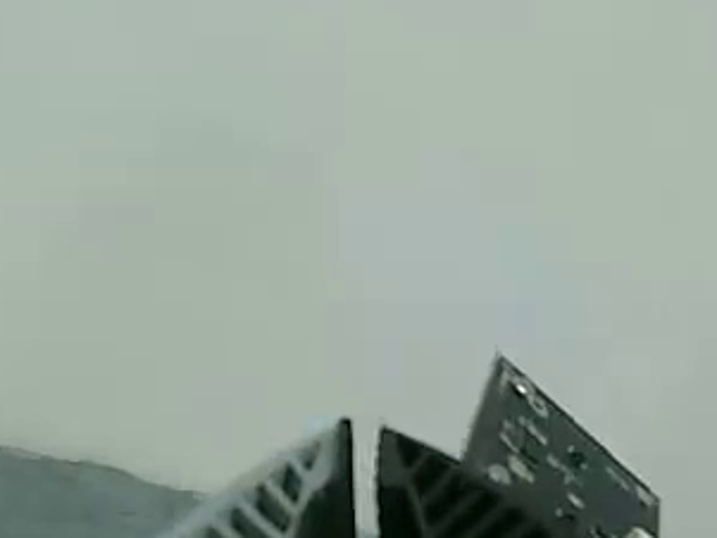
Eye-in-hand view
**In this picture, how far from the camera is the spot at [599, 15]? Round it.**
57 cm.

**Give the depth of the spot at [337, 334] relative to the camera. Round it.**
62 cm.

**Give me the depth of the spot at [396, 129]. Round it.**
57 cm.

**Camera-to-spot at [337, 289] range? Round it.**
60 cm.

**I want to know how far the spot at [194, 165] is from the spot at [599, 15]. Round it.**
23 cm.

